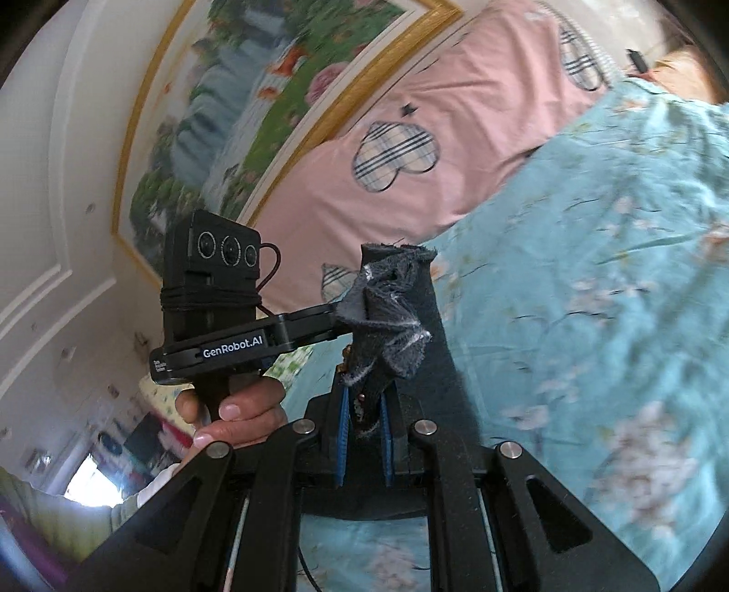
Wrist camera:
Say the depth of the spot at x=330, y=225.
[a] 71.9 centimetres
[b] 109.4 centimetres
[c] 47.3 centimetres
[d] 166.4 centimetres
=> [a]
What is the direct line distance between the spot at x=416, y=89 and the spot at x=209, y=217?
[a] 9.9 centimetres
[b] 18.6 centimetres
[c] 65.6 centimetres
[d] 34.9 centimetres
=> [c]
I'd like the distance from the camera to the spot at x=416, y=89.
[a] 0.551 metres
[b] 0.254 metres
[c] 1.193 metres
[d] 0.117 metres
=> [a]
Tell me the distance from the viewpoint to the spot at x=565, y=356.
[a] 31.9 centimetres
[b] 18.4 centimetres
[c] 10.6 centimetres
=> [b]
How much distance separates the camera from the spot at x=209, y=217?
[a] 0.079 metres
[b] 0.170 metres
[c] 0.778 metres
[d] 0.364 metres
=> [b]
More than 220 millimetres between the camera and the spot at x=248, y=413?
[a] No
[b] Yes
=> [a]
